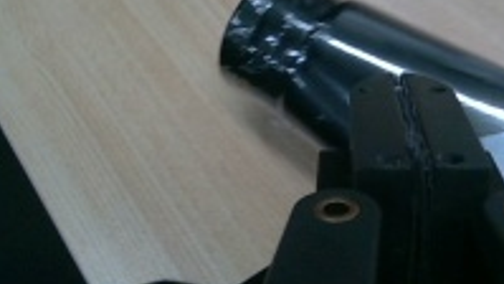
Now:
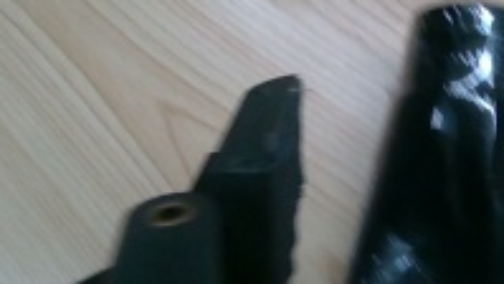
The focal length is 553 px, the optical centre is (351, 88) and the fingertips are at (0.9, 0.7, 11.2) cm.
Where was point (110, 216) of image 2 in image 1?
[201, 69]
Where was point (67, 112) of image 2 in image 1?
out of view
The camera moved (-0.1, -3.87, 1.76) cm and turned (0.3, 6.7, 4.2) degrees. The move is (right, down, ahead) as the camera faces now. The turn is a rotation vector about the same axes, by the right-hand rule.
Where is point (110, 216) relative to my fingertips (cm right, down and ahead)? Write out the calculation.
In image 1: (201, 69)
Lens distortion: small
With the camera's turn undone = (201, 69) rotated by (-0.3, -6.7, -4.2) degrees = (128, 85)
Disparity in y = 85 - 216 = -131 px
Pixels from centre = 85 - 88 = -3 px
Depth = (focal length · move down - pixels from centre · move ahead) / disparity = (553 · (-3.87) - (-3) · 1.76) / (-131) = (-2140.11 - (-5.28)) / (-131) = -2134.83 / (-131) = 16.3 cm
Right of the camera = (x - centre x) · depth / focal length = (110 - 351) · 16.3 / 553 = -7.1 cm
Down from the camera = (y - centre y) · depth / focal length = (216 - 88) · 16.3 / 553 = 3.8 cm
Offset = (right, down, depth) - fingertips = (-7.1, 3.8, 16.3) - (0.9, 0.7, 11.2) = (-8.0, 3.1, 5.1) cm
Is that point where the fingertips would close? no
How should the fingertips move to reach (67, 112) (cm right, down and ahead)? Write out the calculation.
In image 1: out of view, so can't triangulate
Depth ≈ 17.8 cm
Right of the camera = (x - centre x) · depth / focal length = (67 - 351) · 17.8 / 553 = -9.1 cm
Down from the camera = (y - centre y) · depth / focal length = (112 - 88) · 17.8 / 553 = 0.8 cm
Offset = (right, down, depth) - fingertips = (-9.1, 0.8, 17.8) - (0.9, 0.7, 11.2) = (-10.0, 0.1, 6.6) cm
Is that point where the fingertips would close? no
